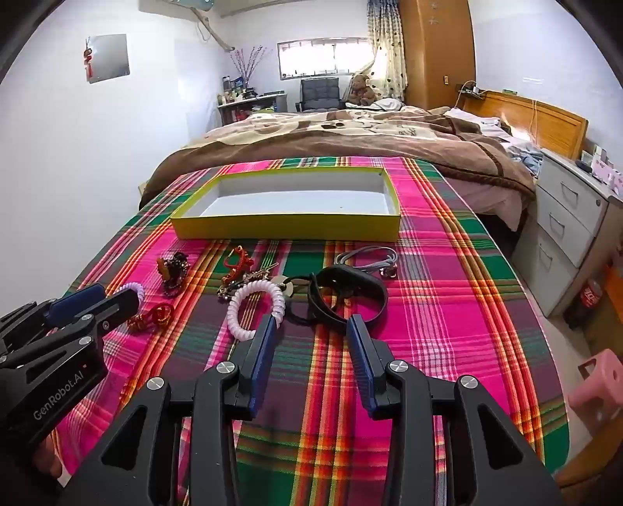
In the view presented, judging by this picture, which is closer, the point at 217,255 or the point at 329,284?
the point at 329,284

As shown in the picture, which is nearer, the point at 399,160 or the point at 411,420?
the point at 411,420

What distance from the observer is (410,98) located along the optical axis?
2.071 m

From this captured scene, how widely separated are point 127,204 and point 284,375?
1733 mm

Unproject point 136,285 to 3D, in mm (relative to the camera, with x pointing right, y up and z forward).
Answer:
(-194, -28, 216)

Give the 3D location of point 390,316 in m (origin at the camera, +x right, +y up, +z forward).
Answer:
(0.063, -0.043, 0.177)

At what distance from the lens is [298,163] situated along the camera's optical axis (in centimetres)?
47.6

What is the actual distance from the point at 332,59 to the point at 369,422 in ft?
10.837

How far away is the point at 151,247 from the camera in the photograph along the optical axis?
0.287 meters

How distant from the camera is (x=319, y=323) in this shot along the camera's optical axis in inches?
7.05

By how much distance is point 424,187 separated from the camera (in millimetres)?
350

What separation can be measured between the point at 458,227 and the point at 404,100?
290.3 centimetres

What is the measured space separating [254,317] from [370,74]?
310.0 centimetres

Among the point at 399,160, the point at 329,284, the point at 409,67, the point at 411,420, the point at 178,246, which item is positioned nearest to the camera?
the point at 411,420

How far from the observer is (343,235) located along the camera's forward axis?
25.0 centimetres

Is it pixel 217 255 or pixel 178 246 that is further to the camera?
pixel 178 246

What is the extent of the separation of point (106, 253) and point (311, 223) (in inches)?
13.41

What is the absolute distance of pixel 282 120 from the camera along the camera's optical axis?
1333mm

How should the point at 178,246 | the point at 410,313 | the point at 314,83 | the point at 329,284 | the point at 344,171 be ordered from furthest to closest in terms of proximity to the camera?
1. the point at 314,83
2. the point at 344,171
3. the point at 178,246
4. the point at 329,284
5. the point at 410,313

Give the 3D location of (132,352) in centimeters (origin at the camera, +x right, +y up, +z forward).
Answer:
(-15.8, -8.1, 15.9)

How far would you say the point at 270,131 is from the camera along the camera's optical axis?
1015 millimetres

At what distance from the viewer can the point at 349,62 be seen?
2.153m

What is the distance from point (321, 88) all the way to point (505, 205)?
99.42 inches
